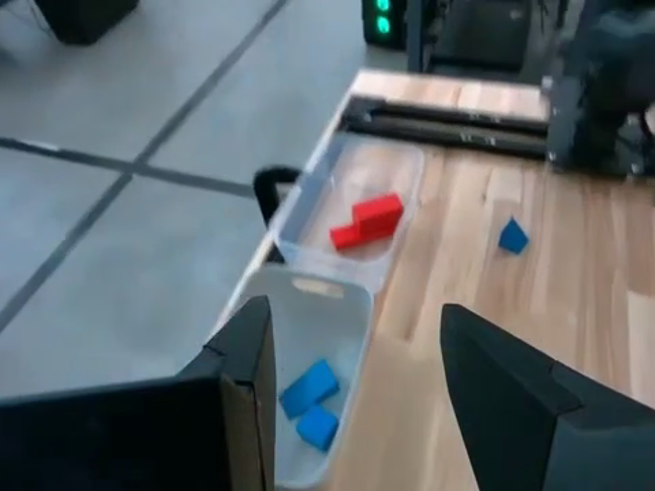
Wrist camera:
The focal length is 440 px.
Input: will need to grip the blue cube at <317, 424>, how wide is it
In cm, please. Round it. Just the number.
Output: 3
